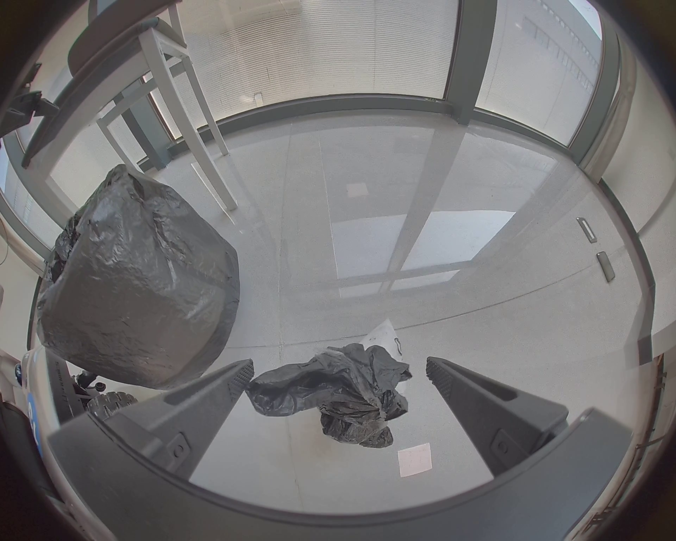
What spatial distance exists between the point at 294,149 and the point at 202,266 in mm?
505

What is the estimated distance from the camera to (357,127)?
56.5cm

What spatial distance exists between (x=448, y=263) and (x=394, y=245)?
10.4cm

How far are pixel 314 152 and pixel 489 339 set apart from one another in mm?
621

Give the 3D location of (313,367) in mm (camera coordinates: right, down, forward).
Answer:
(-16, 65, 112)

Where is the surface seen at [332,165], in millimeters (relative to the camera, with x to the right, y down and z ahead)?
(-15, -283, 451)

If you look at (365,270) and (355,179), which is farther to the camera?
(355,179)

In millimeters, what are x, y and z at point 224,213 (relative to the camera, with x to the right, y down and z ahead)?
(-282, -139, 397)

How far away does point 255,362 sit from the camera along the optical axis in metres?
0.25

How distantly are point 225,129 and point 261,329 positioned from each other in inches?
36.01

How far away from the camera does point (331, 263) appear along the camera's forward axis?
1.024 feet

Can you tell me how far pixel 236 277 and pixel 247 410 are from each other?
0.667 feet

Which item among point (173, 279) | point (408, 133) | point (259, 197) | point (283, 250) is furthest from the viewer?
point (408, 133)

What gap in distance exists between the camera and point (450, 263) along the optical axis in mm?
295

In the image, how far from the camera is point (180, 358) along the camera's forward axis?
5.73 inches

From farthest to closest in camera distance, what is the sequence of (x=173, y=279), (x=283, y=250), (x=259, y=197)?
(x=259, y=197) > (x=283, y=250) > (x=173, y=279)

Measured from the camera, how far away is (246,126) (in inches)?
25.36

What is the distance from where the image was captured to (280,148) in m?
0.53

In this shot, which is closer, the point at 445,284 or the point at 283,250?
the point at 445,284

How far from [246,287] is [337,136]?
55.6cm

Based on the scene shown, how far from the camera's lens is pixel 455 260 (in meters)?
0.30

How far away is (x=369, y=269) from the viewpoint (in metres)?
0.30

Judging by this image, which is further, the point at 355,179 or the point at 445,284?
the point at 355,179
